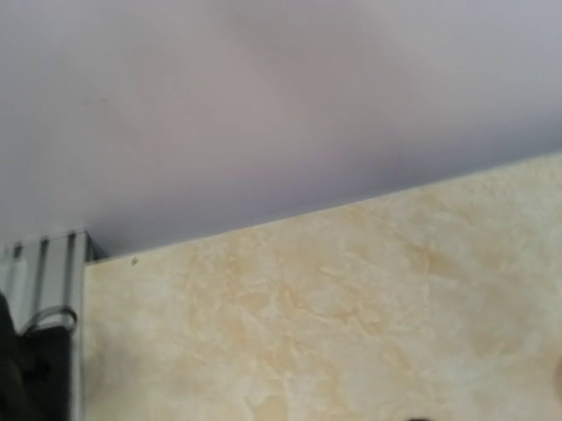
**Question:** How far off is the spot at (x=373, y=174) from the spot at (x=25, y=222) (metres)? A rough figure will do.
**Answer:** Approx. 0.37m

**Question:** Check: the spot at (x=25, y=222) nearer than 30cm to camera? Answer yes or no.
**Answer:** No

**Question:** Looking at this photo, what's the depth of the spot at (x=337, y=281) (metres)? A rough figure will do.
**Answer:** Approx. 0.37m

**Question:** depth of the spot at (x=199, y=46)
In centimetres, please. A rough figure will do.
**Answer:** Approx. 35cm

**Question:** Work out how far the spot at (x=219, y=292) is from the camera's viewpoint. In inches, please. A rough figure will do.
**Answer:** Approx. 15in

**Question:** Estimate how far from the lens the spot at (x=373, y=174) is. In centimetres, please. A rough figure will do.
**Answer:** Approx. 49cm

